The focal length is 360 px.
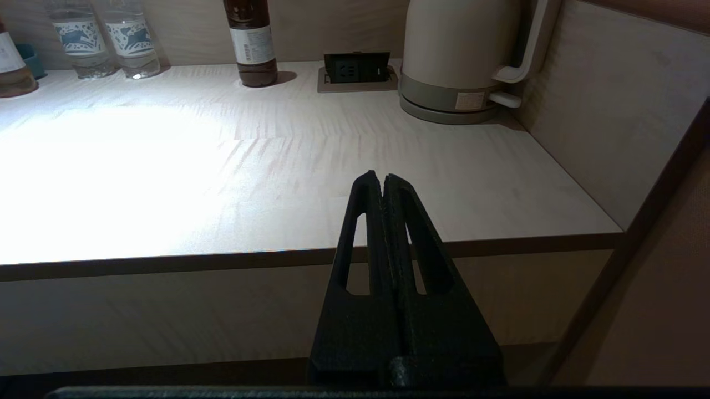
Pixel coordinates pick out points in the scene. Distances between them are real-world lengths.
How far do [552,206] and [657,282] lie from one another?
99 mm

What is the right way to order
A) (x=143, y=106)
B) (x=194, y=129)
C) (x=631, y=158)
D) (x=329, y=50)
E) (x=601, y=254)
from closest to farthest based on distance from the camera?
1. (x=631, y=158)
2. (x=601, y=254)
3. (x=194, y=129)
4. (x=143, y=106)
5. (x=329, y=50)

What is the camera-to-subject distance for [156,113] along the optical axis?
0.512 metres

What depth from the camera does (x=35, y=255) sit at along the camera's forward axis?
0.291 meters

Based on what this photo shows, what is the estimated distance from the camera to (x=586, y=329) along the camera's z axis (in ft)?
1.251

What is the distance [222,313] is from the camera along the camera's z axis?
330 mm

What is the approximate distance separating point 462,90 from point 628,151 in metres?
0.193

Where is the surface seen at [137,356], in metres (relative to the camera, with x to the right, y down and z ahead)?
(-0.222, 0.159, 0.362)

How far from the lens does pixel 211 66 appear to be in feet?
2.227

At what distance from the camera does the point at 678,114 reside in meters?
0.251

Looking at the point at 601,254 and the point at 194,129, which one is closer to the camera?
the point at 601,254

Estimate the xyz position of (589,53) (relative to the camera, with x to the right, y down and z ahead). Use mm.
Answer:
(217, -137, 329)

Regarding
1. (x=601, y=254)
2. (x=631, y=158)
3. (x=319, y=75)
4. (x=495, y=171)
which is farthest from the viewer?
(x=319, y=75)

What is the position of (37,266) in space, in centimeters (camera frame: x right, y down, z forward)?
(-25.5, 5.3, 28.5)

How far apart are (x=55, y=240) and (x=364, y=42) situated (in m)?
0.575

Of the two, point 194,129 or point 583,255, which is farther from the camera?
point 194,129

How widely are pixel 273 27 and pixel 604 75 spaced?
0.549 metres

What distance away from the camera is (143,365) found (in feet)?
1.218

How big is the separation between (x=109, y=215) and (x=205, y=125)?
188 millimetres

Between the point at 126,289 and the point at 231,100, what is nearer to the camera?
the point at 126,289

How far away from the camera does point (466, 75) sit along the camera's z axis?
424 millimetres

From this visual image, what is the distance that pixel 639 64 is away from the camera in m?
0.278

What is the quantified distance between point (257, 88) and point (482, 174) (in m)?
0.391
